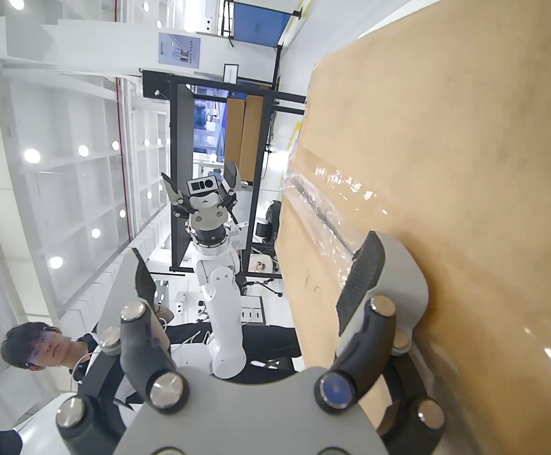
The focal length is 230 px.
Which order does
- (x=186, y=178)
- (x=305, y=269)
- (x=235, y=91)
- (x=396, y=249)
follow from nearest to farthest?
(x=396, y=249) < (x=305, y=269) < (x=235, y=91) < (x=186, y=178)

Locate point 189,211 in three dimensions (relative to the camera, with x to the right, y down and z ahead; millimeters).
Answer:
(-148, -20, 387)

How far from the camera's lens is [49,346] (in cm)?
77.0

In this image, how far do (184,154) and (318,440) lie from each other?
3.190ft

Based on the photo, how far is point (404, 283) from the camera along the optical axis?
79 millimetres

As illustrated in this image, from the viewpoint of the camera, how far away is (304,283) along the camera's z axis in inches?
9.17

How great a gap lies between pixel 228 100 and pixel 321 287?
0.796 m

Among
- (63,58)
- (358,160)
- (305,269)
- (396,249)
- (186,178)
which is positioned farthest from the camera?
(63,58)

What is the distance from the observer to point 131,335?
6.9 centimetres

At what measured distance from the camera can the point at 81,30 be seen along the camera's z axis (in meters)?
2.598

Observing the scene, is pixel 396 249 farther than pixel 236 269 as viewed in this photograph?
No

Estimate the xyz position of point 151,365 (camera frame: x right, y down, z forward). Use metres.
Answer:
(-0.037, 0.042, 0.065)

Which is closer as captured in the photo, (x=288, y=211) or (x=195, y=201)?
(x=288, y=211)

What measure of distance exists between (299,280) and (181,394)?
0.196 metres

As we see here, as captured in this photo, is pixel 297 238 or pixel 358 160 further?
pixel 297 238

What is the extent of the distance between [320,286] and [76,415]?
0.556 feet

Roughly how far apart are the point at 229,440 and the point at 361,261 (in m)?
0.070

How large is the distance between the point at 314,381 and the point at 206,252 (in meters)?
0.422

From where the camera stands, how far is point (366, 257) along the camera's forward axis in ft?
0.296

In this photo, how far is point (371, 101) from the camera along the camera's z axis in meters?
0.140

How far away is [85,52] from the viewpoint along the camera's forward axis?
8.921 feet

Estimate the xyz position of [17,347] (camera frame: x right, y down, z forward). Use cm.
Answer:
(-92.7, 43.1, 70.6)

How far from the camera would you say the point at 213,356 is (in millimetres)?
541
